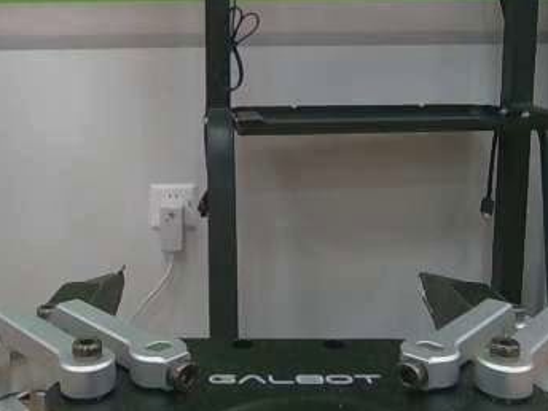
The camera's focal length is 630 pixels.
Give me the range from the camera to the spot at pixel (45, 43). 1099 millimeters
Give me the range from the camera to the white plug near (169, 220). 1166 millimeters
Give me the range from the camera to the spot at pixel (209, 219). 921 millimeters
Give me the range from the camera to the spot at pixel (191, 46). 1123 millimeters
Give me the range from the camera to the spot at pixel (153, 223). 1194 millimeters
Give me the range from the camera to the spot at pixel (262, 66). 1146 millimeters
